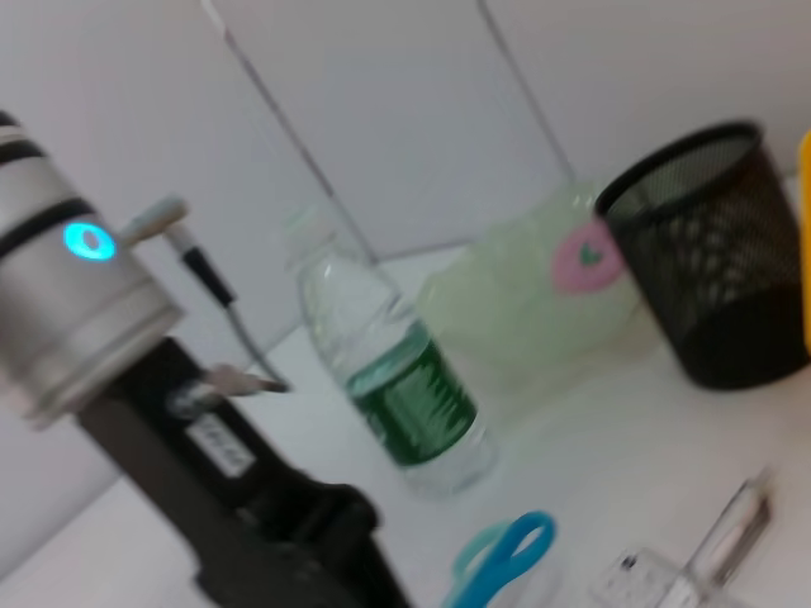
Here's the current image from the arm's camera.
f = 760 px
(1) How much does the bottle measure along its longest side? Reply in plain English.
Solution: It's 177mm long.
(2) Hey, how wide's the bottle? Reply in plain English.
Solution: It measures about 57mm.
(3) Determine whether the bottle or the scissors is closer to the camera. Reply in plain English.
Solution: That's the scissors.
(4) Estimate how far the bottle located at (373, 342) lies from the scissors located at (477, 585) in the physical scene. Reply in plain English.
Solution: They're about 136mm apart.
